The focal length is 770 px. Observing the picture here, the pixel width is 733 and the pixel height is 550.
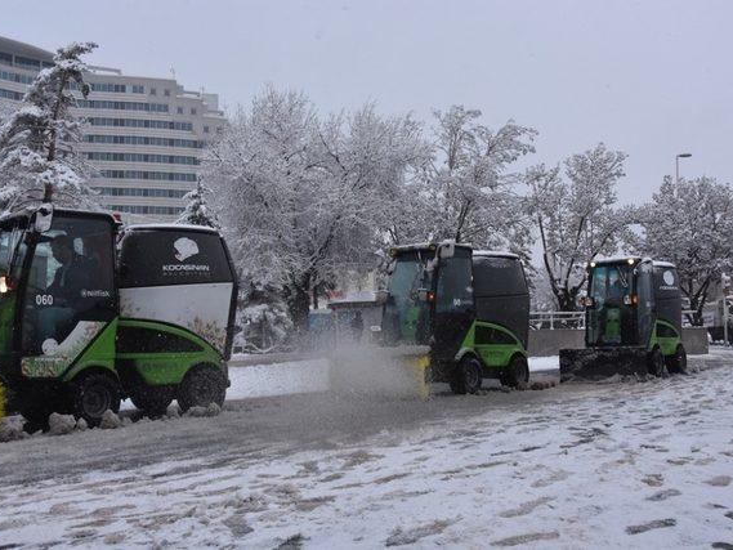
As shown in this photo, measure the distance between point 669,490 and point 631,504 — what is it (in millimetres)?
546

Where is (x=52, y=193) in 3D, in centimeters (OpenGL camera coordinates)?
(-1049, 271, -2543)

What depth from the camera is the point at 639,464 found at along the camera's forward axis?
6.63 m

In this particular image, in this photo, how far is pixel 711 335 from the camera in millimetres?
40198

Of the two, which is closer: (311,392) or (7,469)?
(7,469)

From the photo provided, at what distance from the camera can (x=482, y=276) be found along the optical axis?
48.5 feet

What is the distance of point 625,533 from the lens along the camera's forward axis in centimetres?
460

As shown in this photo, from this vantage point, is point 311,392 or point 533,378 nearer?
point 311,392

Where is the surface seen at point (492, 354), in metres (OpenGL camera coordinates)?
(2.44, -1.54, -14.90)

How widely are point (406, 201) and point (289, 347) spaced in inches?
311

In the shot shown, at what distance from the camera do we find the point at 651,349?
58.0 ft

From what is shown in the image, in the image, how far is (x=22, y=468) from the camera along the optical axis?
735cm

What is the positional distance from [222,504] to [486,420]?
17.6 feet

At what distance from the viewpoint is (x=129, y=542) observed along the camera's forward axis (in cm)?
468

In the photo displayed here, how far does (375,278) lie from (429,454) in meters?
24.9

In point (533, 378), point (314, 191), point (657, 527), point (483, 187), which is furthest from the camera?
point (483, 187)

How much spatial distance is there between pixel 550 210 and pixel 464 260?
96.5 ft

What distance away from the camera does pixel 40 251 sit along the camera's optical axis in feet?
32.1

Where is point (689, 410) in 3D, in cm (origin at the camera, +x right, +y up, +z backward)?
(450, -188, -1077)

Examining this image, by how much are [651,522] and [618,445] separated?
3009mm

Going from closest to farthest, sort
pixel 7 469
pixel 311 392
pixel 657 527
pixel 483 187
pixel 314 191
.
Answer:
pixel 657 527, pixel 7 469, pixel 311 392, pixel 314 191, pixel 483 187

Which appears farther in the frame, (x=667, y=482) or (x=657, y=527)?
(x=667, y=482)

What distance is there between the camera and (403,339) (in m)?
13.6
